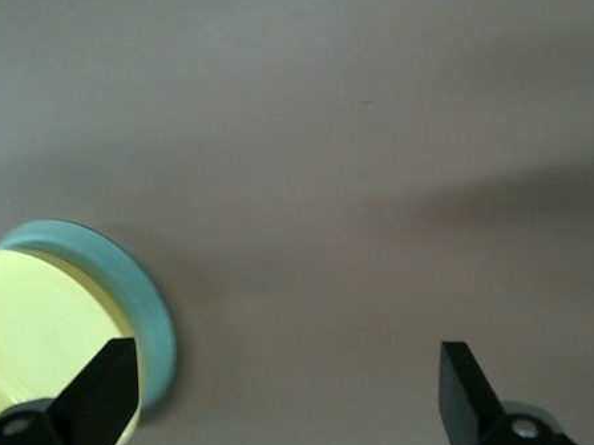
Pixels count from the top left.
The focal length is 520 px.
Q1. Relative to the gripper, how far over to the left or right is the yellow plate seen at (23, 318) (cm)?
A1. left by 23.4 cm

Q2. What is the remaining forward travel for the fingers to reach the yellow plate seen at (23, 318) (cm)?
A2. approximately 24.1 cm

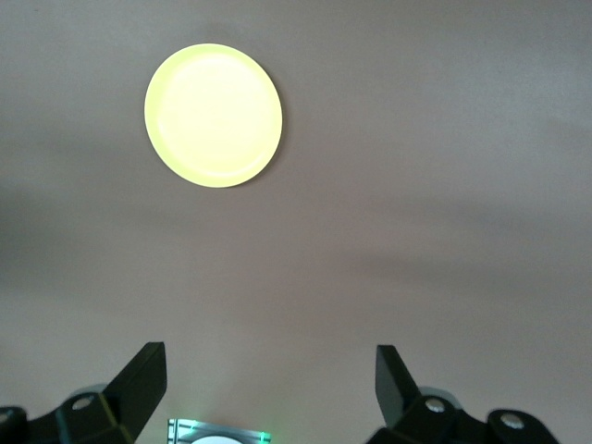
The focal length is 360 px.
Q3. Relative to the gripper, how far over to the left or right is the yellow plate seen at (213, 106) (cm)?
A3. left by 10.1 cm

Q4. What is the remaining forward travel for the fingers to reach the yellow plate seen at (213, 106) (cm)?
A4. approximately 34.4 cm

